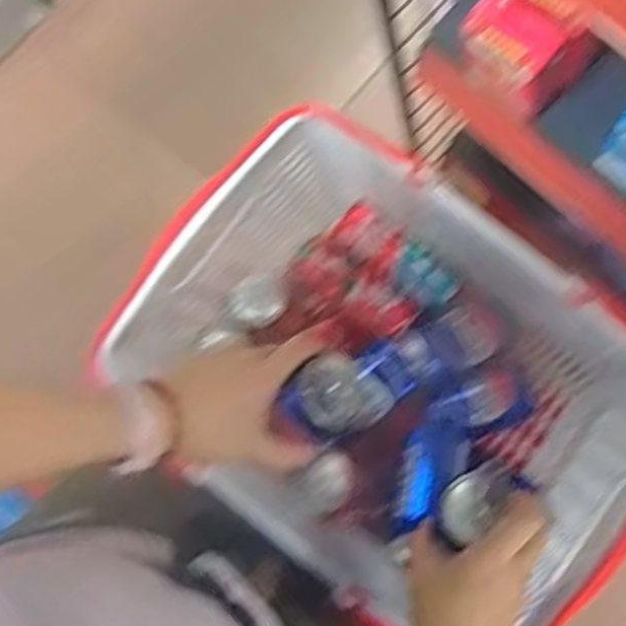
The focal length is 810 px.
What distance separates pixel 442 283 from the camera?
0.834m

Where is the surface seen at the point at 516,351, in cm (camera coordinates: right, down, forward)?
(22.0, 4.1, 84.5)

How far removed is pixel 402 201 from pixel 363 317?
0.443 ft

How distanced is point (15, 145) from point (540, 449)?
116.4cm

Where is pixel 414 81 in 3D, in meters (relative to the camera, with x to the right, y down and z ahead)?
(0.098, -0.220, 0.747)

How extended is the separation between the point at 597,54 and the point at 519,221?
0.331m

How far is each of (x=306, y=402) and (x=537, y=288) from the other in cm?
33.6

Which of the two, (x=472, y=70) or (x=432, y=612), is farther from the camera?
(x=472, y=70)

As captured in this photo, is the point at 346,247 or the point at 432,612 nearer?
the point at 432,612

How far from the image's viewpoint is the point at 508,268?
819 mm

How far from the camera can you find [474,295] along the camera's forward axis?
0.840 metres

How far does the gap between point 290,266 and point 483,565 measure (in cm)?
42.3

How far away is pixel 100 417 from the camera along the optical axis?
0.545 m

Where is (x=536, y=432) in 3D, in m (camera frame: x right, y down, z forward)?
(0.241, 0.128, 0.848)

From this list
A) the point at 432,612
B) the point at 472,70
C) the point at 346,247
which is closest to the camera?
the point at 432,612

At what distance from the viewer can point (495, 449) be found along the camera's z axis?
85.4cm

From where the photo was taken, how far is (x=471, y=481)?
59.5 cm

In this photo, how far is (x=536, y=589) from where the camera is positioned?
675mm

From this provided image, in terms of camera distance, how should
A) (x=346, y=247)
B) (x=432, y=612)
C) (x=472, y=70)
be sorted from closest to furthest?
(x=432, y=612), (x=472, y=70), (x=346, y=247)

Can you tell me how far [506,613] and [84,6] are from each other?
4.487 feet

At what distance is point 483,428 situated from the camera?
2.647 ft

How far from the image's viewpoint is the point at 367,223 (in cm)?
85.8
